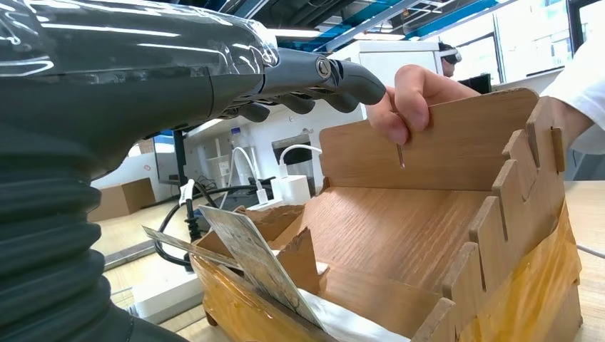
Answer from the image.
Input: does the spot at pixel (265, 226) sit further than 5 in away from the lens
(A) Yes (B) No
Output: A
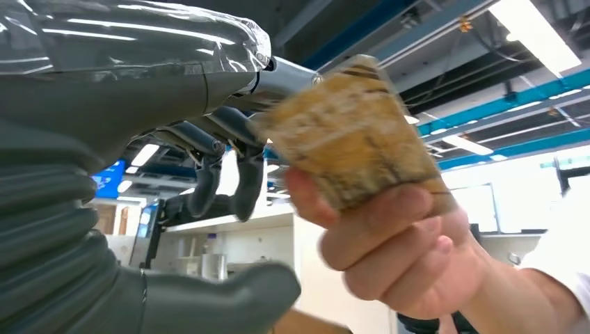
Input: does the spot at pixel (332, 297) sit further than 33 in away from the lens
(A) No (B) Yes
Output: A
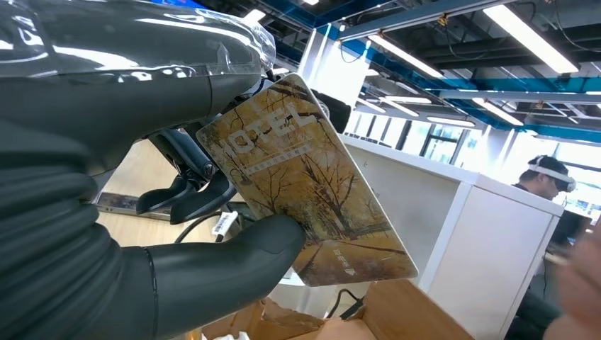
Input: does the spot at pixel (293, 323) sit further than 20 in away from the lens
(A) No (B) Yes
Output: A
